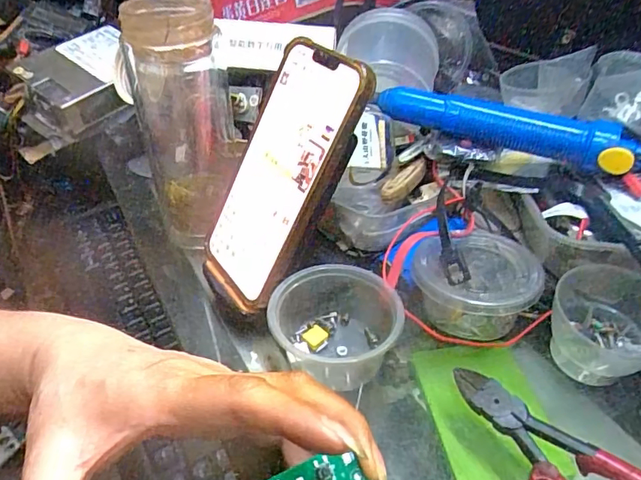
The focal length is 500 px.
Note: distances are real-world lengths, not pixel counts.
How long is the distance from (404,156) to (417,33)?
94 mm

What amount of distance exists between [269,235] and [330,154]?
2.59 inches

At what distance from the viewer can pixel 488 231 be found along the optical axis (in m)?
0.36

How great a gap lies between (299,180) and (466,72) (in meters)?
0.25

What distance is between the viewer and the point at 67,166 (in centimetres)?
55.2

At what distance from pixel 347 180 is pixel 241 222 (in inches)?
3.19

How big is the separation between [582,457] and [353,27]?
0.34 m

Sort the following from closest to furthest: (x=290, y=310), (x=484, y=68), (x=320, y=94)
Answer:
1. (x=320, y=94)
2. (x=290, y=310)
3. (x=484, y=68)

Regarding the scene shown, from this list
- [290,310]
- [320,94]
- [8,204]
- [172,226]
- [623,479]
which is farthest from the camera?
[8,204]

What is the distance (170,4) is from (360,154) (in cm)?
16.1

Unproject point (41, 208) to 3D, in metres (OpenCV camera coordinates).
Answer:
(-0.327, -0.037, 0.590)

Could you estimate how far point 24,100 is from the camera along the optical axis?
52.3 cm

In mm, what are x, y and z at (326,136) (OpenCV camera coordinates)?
(4, -59, 289)

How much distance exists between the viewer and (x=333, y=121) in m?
0.28

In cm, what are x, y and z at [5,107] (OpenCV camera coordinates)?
(-33.2, -14.0, 53.1)

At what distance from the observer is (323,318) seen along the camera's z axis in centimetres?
33.5

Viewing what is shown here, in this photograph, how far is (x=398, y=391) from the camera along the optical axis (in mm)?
337

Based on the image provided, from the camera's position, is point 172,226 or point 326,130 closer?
point 326,130

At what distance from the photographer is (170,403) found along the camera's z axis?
0.21m

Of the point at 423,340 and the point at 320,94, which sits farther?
the point at 423,340

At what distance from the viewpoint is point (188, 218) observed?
1.285ft

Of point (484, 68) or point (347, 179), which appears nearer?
point (347, 179)

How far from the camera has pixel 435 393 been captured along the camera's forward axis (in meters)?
0.33
